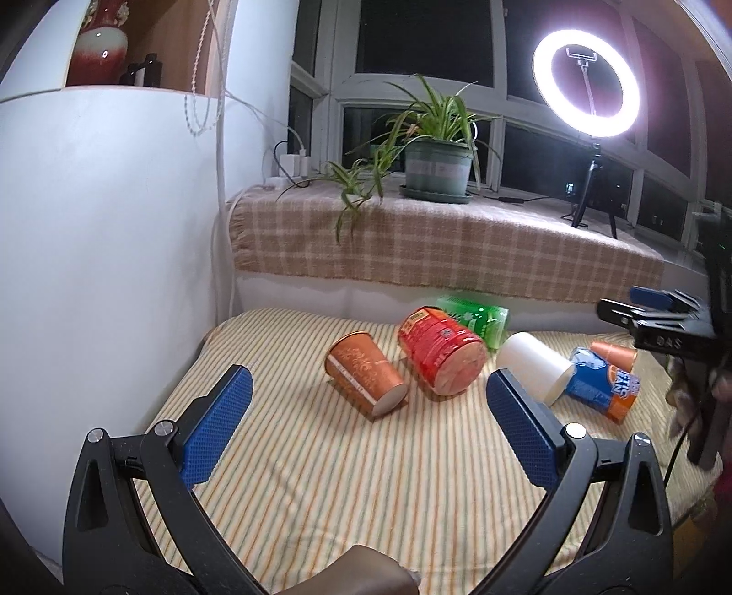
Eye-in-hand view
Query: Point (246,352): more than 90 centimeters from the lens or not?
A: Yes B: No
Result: B: No
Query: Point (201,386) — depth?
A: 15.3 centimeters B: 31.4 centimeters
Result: B: 31.4 centimeters
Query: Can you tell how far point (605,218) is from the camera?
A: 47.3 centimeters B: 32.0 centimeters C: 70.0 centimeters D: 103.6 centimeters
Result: D: 103.6 centimeters
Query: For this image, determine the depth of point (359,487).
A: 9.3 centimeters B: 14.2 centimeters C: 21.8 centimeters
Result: C: 21.8 centimeters
